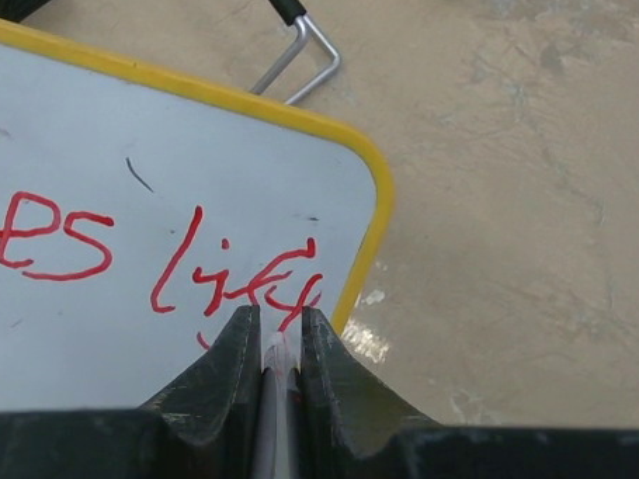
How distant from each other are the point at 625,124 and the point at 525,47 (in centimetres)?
7.7

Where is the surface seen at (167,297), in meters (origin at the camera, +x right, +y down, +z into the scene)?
(-0.052, 0.020, 0.188)

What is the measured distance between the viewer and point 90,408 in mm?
197

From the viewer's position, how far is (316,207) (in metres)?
0.18

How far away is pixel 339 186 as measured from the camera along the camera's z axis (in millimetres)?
177

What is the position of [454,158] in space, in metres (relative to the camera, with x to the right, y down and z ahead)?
(0.080, -0.048, 0.334)

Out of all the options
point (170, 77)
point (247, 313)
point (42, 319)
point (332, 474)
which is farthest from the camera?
point (42, 319)

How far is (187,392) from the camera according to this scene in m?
0.09

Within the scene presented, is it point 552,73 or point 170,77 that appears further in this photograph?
point 552,73

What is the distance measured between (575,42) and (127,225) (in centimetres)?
30.7

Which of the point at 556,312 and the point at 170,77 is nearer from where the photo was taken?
the point at 170,77

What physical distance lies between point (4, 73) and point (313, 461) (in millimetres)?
143

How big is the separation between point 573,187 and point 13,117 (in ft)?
0.99

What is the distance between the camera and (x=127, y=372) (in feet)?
0.64

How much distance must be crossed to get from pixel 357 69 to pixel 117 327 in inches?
8.66

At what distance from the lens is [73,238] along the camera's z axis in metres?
0.18

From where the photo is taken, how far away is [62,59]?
158 millimetres

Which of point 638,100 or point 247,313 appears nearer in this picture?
point 247,313

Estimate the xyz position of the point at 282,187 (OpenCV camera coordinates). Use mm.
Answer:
(-12, -16, 177)

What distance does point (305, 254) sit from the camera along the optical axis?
185 millimetres

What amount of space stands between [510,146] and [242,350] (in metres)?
0.27

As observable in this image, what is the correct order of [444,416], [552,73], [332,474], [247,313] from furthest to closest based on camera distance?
[552,73], [444,416], [247,313], [332,474]

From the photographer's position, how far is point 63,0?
0.33 meters
